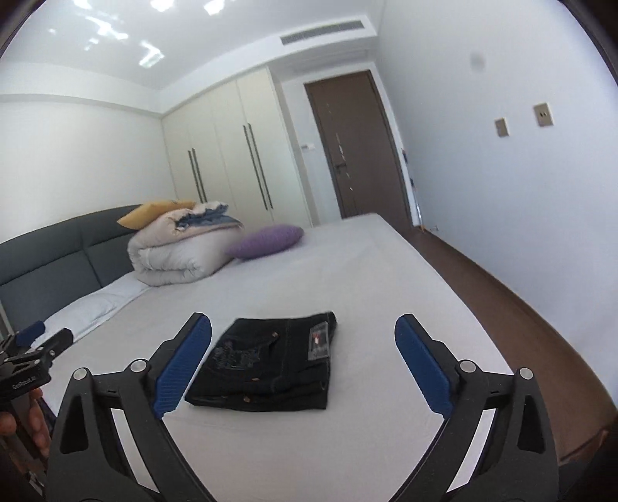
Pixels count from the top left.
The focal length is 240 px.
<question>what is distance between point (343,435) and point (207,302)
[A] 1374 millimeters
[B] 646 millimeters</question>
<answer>[B]</answer>
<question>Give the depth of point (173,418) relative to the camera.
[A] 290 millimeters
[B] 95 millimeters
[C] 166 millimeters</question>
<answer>[A]</answer>
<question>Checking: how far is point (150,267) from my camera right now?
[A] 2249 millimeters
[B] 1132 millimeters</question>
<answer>[B]</answer>
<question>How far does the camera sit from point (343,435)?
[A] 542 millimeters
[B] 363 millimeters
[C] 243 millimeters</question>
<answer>[C]</answer>
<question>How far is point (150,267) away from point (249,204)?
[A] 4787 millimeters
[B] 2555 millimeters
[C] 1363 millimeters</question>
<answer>[C]</answer>
